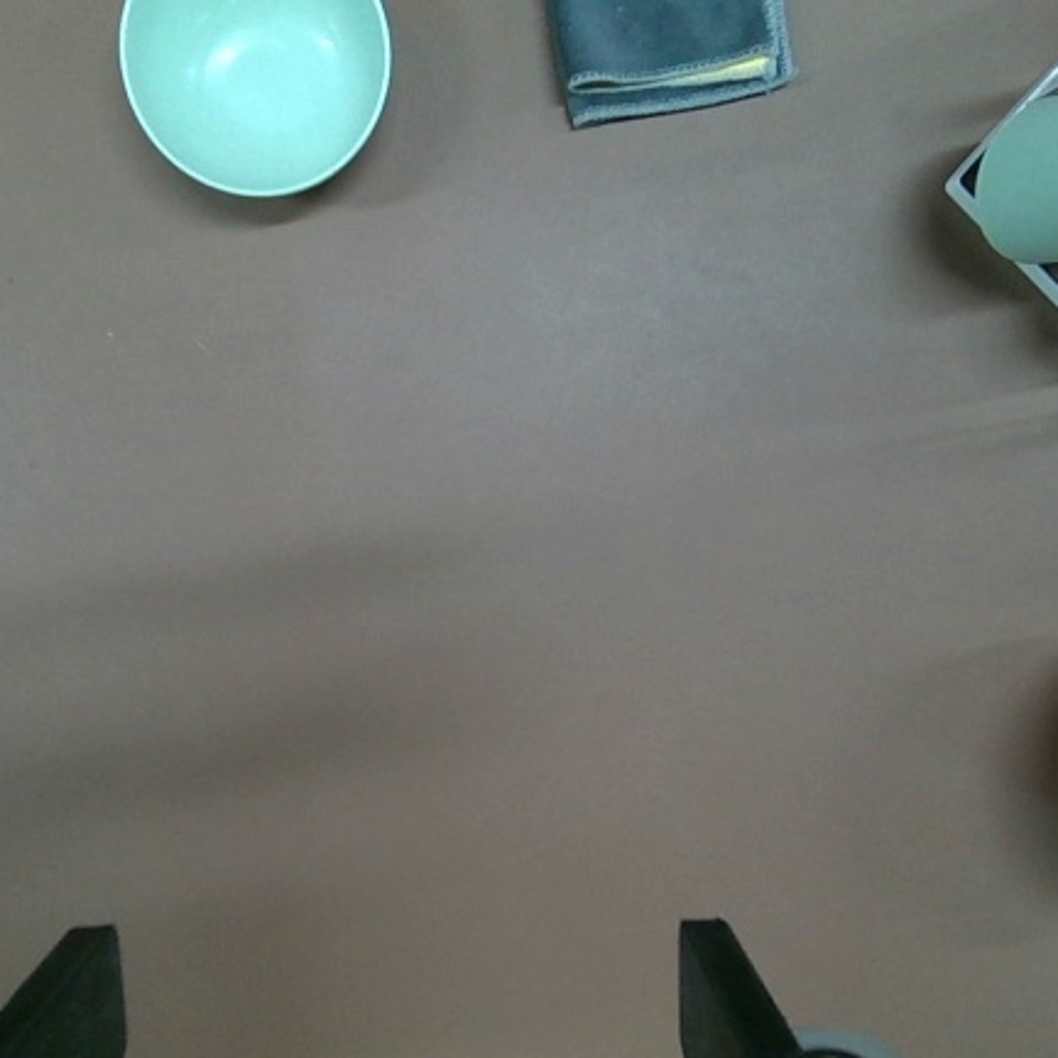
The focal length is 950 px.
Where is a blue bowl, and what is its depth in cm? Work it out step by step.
Location: (255, 91)
Endpoints: (131, 97), (383, 97)
Size in the image = 383 - 131 = 252 px
Physical size ≈ 13.1 cm
Distance = focal length * physical size / size in the image = 950 * 13.1 / 252 = 49.4 cm
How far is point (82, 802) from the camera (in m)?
0.597
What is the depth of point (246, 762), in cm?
59.1
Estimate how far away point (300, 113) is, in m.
0.516
